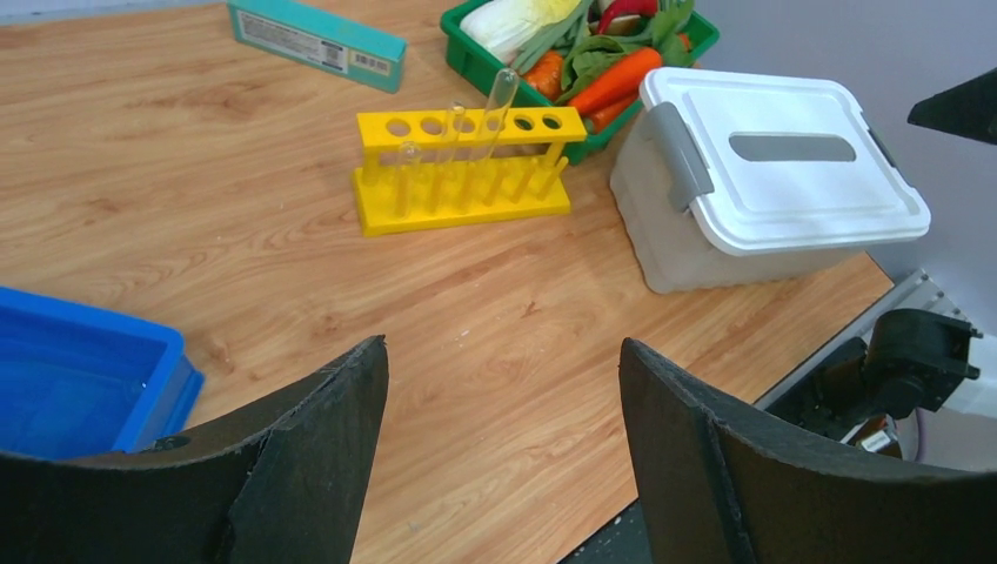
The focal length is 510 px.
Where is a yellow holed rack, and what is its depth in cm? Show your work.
Location: (459, 193)
Endpoints: (467, 111), (472, 222)
Span in the image = √((472 − 467)² + (222 − 111)²) = 111 px
Real span ≈ 11.2 cm
Depth = focal length × real span ÷ span in the image = 510 × 11.2 ÷ 111 = 51.5 cm
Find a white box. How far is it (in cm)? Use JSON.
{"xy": [760, 187], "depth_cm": 46.8}
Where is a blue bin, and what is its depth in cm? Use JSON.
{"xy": [101, 381], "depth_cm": 38.6}
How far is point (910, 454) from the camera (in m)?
0.566
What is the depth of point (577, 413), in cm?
48.5
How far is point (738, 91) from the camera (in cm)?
53.0
